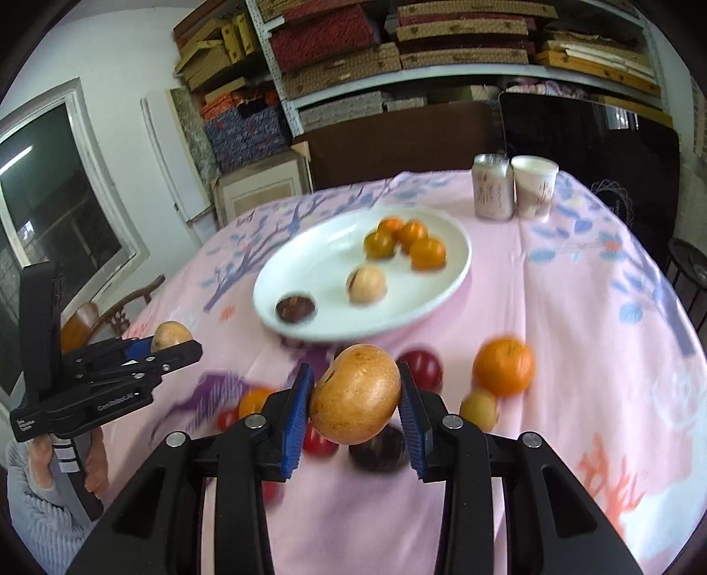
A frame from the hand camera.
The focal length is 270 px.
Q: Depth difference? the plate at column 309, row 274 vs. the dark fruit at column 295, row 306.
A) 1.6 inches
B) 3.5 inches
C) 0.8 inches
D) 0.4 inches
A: B
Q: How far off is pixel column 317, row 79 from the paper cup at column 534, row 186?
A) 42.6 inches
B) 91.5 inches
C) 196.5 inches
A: A
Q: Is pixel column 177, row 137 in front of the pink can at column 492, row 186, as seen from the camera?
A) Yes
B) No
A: B
